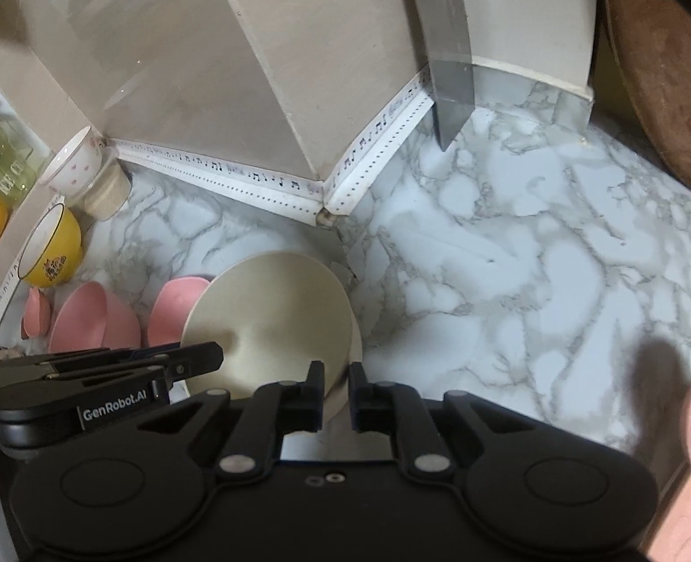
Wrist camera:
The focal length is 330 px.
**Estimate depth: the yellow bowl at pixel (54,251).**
0.30 meters

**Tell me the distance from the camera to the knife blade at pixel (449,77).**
0.24 meters

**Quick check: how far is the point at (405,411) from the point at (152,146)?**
0.38 meters

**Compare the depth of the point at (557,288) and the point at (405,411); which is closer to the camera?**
The point at (405,411)

